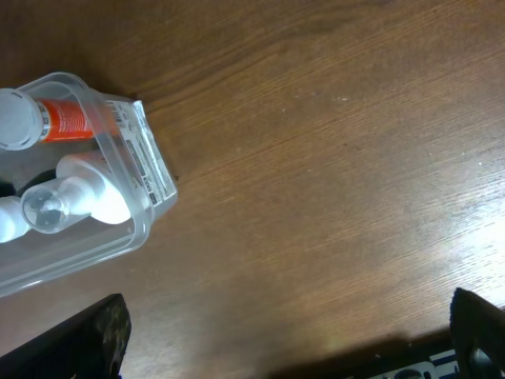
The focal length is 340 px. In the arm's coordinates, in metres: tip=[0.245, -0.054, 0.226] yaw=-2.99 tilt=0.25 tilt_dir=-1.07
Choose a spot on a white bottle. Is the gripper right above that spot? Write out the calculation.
White bottle: at (82, 195)
Where the gripper would land: (299, 176)
Offset right in the picture ≈ -0.137 m
Offset up in the picture ≈ 0.004 m
Picture right, in the arm's axes = (cos(yaw), sin(yaw)) = (cos(-2.99), sin(-2.99)) = (-0.989, -0.151)
Picture up, in the arm's axes = (-sin(yaw), cos(yaw)) = (0.151, -0.989)
Move = offset right × picture right + offset up × picture up = -0.137 × (-0.989, -0.151) + 0.004 × (0.151, -0.989) = (0.136, 0.017) m
Target = tip + move = (0.245, -0.054) + (0.136, 0.017) = (0.381, -0.037) m
Distance to move = √(0.136² + 0.017²) = 0.137 m
Lined up (within 0.02 m)? 0.137 ≥ 0.02, so no
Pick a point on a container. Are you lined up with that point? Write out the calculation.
Container: at (40, 257)
Where the gripper would land: (299, 176)
Offset right in the picture ≈ -0.283 m
Offset up in the picture ≈ -0.097 m
Picture right, in the arm's axes = (cos(yaw), sin(yaw)) = (cos(-2.99), sin(-2.99)) = (-0.989, -0.151)
Picture up, in the arm's axes = (-sin(yaw), cos(yaw)) = (0.151, -0.989)
Move = offset right × picture right + offset up × picture up = -0.283 × (-0.989, -0.151) + (-0.097) × (0.151, -0.989) = (0.265, 0.139) m
Target = tip + move = (0.245, -0.054) + (0.265, 0.139) = (0.510, 0.085) m
Distance to move = √(0.265² + 0.139²) = 0.299 m
Lined up (within 0.02 m)? 0.299 ≥ 0.02, so no
